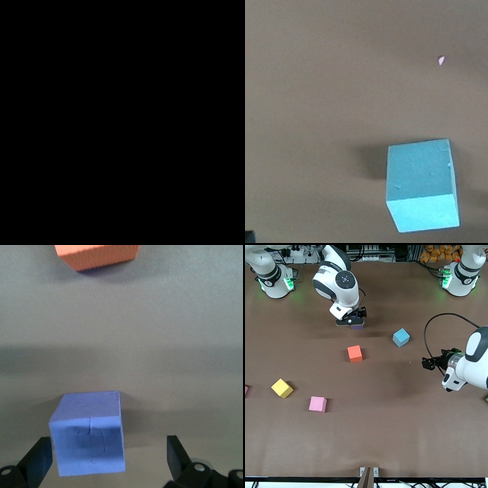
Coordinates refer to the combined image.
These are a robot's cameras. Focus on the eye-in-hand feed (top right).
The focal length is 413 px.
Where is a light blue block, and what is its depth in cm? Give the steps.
Position in the image: (422, 185)
Opposite edges: (416, 142), (425, 231)
Span in pixels = √((425 − 416)² + (231 − 142)²) = 89 px
True span ≈ 8.4 cm
Depth = focal length × true span ÷ span in pixels = 413 × 8.4 ÷ 89 = 39.0 cm
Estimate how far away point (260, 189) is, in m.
0.451
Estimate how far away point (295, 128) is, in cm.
38.1
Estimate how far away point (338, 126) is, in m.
0.378
